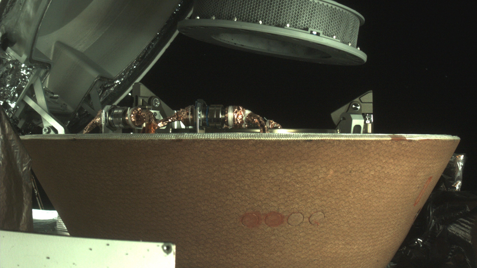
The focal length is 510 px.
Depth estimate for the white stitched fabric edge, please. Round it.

The camera is 0.84 m from the white stitched fabric edge.

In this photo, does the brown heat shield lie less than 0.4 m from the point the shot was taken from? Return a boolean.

False

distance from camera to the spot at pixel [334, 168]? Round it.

Roughly 0.88 m.

